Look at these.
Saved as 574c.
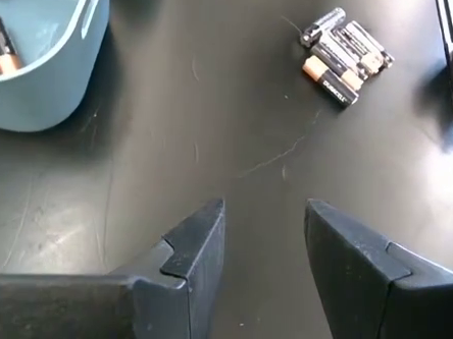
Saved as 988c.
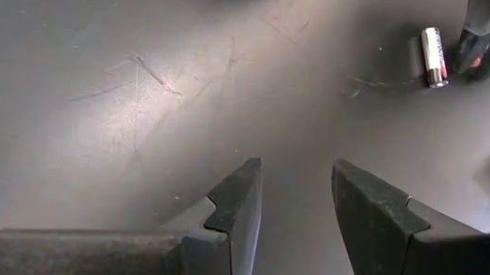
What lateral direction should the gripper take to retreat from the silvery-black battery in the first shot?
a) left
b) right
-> a
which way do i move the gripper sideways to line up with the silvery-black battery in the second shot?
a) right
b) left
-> a
